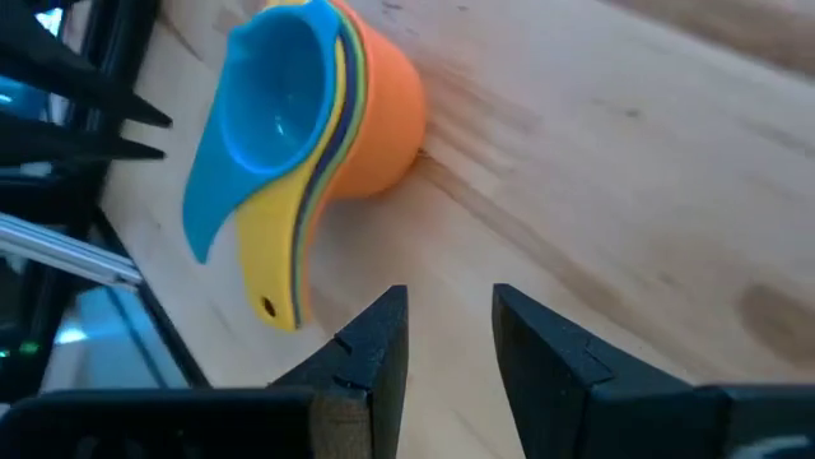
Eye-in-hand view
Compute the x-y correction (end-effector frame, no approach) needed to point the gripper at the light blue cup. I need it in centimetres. Left by 7.7 cm, up by 4.4 cm
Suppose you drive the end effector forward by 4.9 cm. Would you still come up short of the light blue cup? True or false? True
